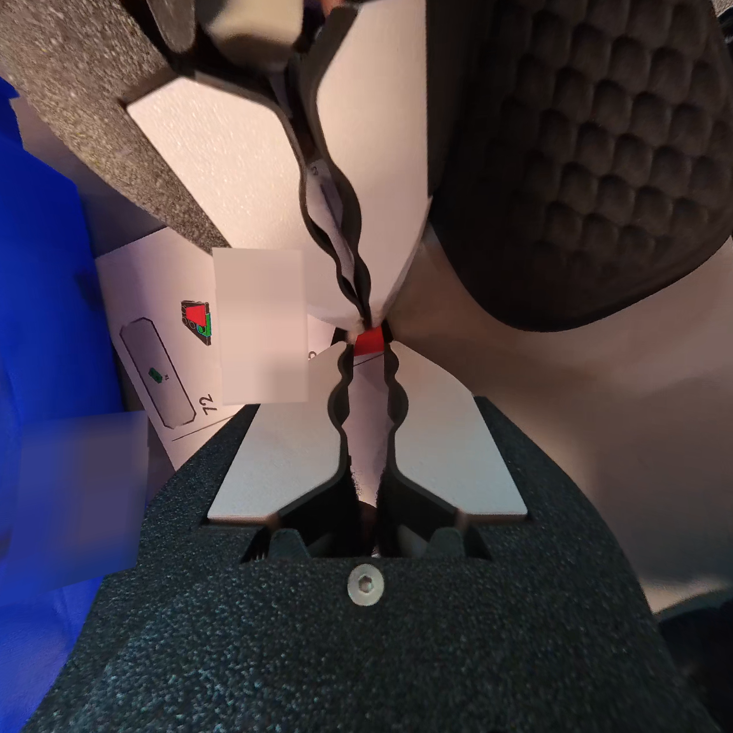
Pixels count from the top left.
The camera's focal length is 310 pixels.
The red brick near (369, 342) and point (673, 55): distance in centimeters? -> About 16.2 cm.
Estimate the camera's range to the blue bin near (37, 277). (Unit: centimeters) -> About 11.6 cm.
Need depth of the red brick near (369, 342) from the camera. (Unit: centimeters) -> About 14.4 cm.
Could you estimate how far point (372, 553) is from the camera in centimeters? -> About 15.7 cm.
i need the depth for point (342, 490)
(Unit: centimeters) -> About 7.2 cm.
